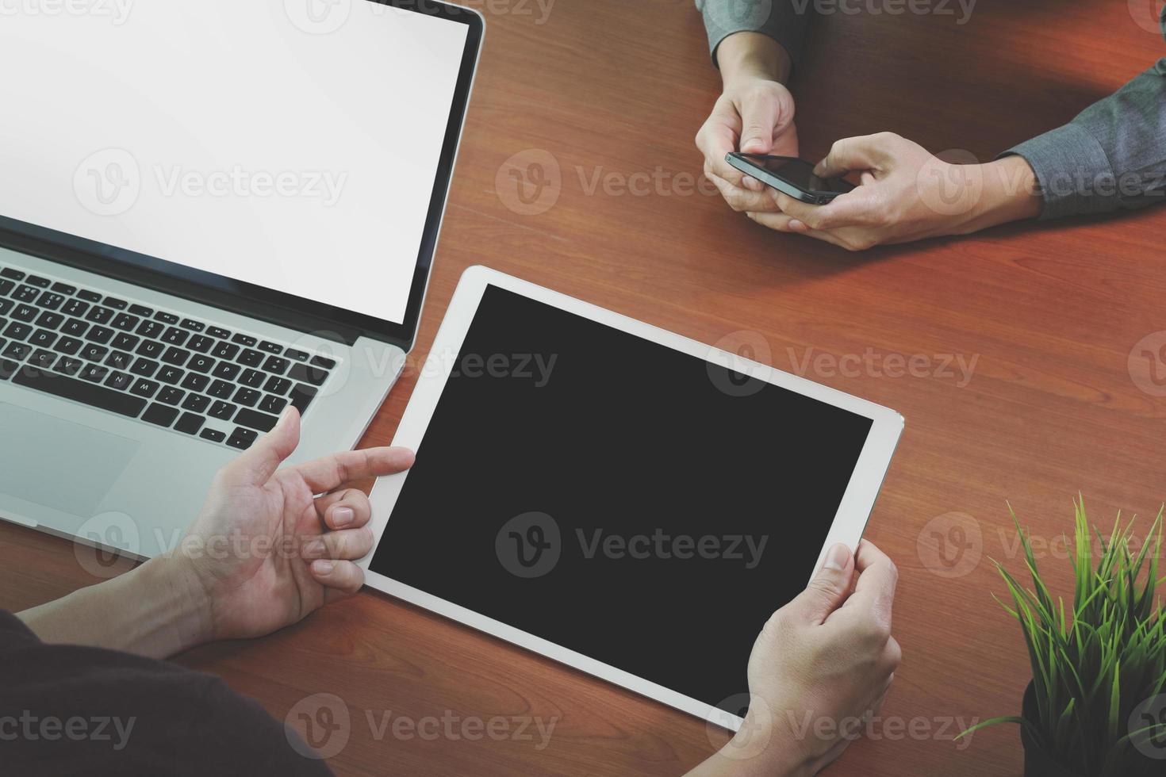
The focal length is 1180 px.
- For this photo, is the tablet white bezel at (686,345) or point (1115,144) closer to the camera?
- The tablet white bezel at (686,345)
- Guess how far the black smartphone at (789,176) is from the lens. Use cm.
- 91.6 centimeters
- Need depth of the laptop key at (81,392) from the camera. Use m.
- 0.811 meters
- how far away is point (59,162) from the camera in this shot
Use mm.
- 861 millimeters
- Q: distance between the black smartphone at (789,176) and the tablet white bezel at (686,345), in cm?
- 19.2 centimeters
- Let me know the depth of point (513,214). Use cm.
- 93.4 centimeters
